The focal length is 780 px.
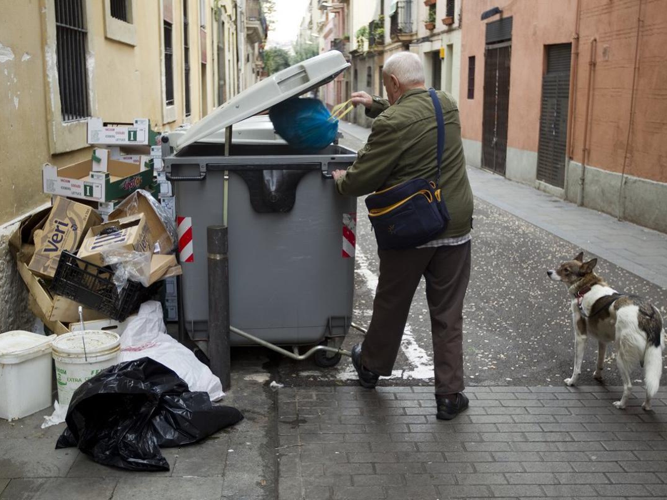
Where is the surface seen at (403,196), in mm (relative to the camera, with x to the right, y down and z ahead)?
(364, -278, 4067)

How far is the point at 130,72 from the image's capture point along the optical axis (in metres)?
9.05

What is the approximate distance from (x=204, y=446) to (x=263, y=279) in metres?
1.24

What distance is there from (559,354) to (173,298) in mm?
2734

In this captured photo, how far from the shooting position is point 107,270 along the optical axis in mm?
4679

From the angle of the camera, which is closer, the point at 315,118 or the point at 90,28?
the point at 315,118

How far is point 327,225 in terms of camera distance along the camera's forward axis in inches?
189

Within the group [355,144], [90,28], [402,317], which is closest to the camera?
[402,317]

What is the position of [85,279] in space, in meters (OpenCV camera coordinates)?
(-1.49, 0.18, 4.68)

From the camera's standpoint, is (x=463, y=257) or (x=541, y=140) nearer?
(x=463, y=257)

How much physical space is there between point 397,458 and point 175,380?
3.91 ft

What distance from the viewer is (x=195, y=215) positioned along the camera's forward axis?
466cm

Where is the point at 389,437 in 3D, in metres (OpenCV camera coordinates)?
(0.29, 0.98, 4.07)

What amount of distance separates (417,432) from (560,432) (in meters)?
0.77

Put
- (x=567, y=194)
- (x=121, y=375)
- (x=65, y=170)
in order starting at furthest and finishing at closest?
1. (x=567, y=194)
2. (x=65, y=170)
3. (x=121, y=375)

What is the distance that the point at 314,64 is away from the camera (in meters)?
4.60

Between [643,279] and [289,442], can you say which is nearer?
[289,442]

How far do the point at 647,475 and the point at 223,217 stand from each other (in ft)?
8.73

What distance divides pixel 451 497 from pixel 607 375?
6.67 feet

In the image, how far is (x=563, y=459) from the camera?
152 inches

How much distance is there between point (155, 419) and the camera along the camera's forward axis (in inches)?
150

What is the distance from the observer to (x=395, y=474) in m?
3.68

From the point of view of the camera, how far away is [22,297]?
16.7 feet
